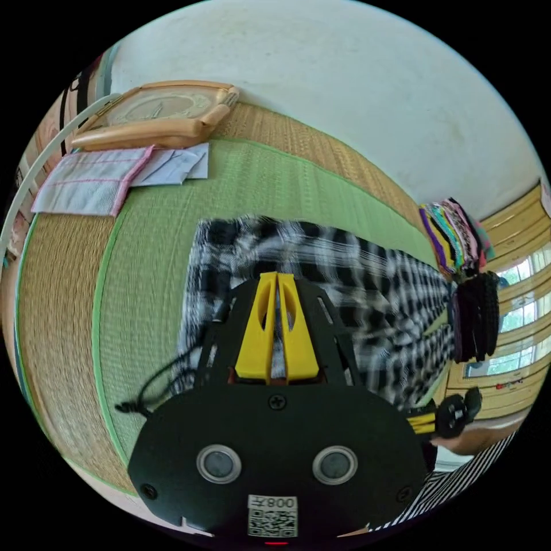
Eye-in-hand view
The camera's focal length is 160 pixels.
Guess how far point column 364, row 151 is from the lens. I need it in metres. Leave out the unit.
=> 0.478
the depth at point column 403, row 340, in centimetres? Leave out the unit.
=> 29.4
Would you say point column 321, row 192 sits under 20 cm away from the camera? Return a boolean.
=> False
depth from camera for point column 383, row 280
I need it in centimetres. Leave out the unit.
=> 30.8
